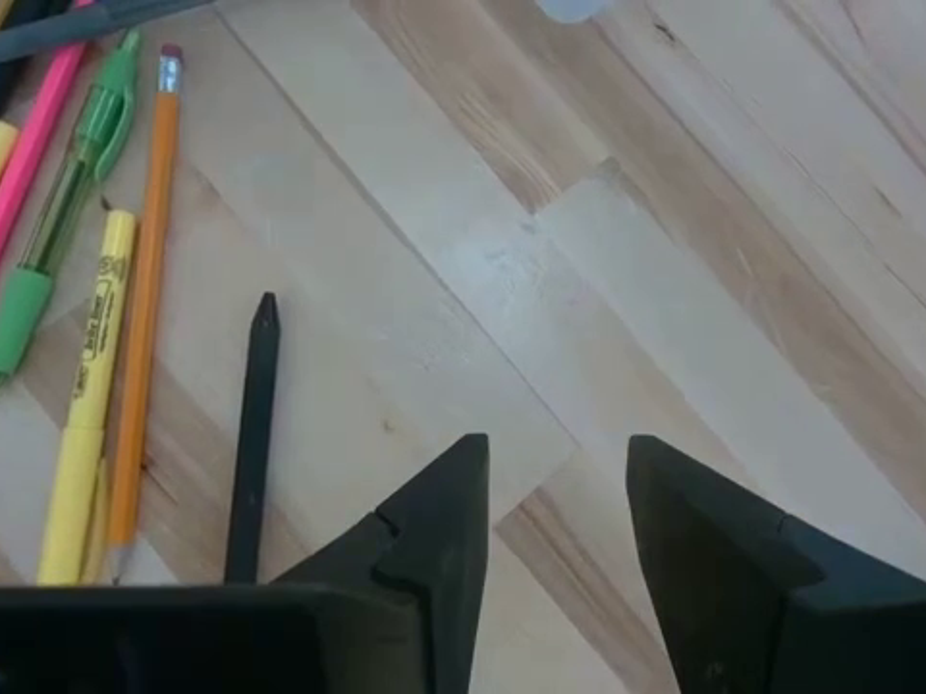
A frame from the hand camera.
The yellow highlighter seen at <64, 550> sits 18 centimeters from the gripper's fingertips.
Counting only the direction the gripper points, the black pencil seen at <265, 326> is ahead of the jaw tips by 11 centimeters.
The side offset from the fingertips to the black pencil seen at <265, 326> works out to 9 centimeters left.
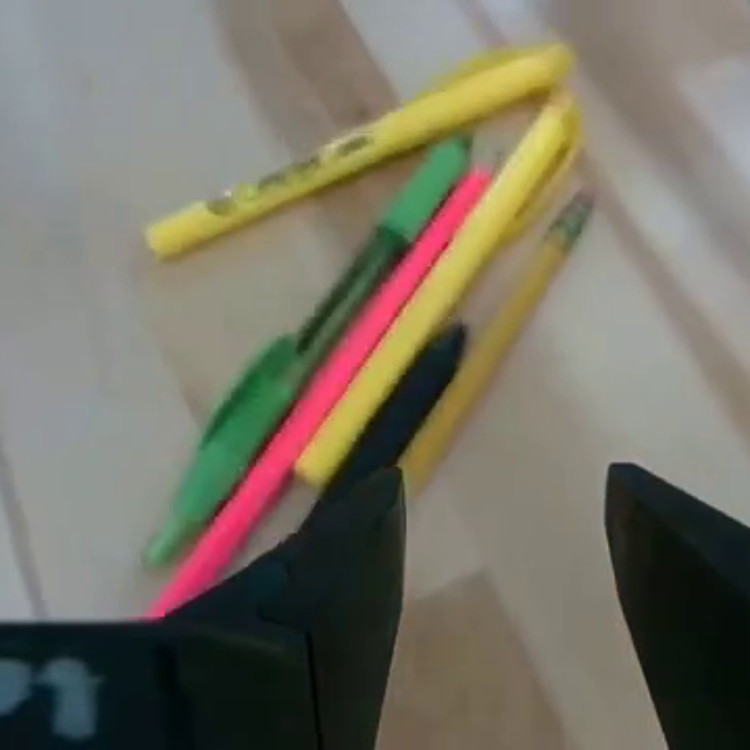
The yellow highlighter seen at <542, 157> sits 12 centimeters from the gripper's fingertips.
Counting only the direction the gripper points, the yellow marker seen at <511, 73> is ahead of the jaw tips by 13 centimeters.
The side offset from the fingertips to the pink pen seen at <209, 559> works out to 6 centimeters left.
